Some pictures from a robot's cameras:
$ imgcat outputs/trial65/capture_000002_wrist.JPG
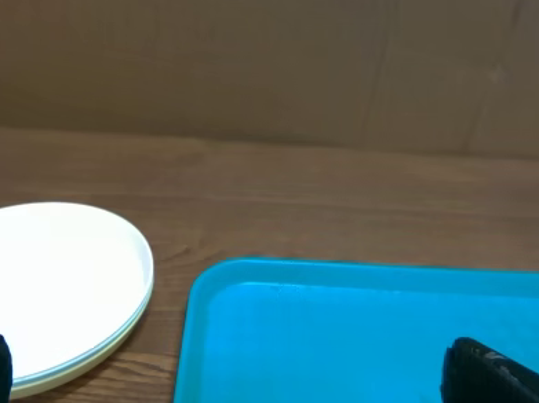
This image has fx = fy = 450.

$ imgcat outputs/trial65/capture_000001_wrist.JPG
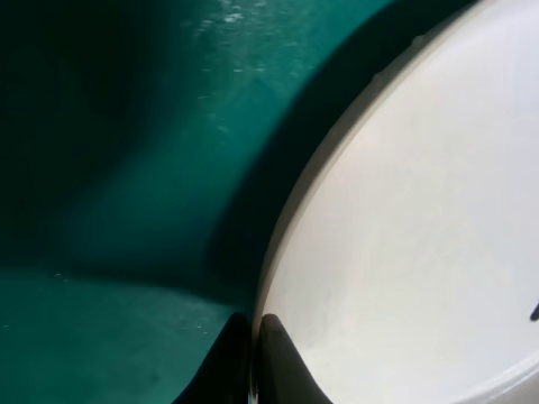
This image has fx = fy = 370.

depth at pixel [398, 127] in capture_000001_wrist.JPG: 8.8 cm
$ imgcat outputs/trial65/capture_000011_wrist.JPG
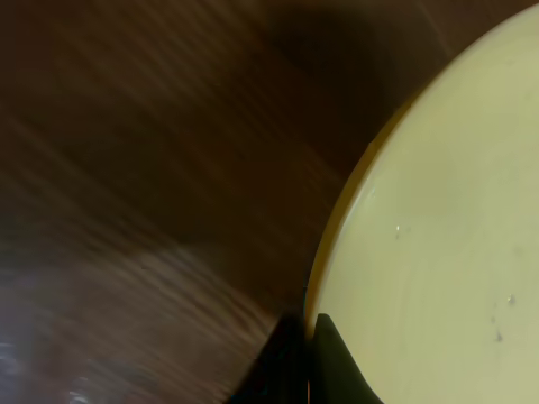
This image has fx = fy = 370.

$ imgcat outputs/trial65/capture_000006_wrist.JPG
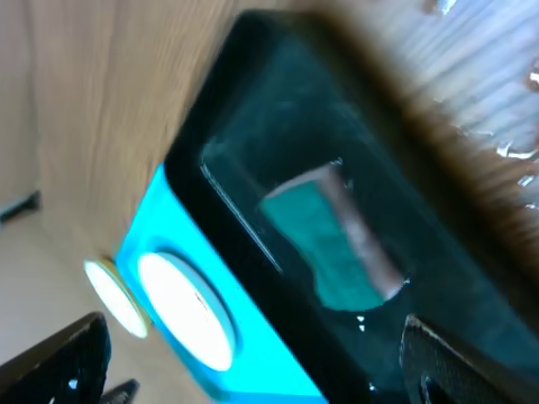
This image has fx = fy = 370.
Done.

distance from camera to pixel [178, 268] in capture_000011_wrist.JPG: 21.2 cm
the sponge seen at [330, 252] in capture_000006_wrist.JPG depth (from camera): 27.0 cm
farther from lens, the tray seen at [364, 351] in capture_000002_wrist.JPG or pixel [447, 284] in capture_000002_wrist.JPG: pixel [447, 284] in capture_000002_wrist.JPG
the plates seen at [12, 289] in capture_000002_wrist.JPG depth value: 32.0 cm
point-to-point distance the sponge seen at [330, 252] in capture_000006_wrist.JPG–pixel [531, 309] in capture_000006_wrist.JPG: 12.3 cm
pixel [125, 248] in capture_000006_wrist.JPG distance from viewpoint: 56.6 cm
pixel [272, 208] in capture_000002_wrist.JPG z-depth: 47.2 cm
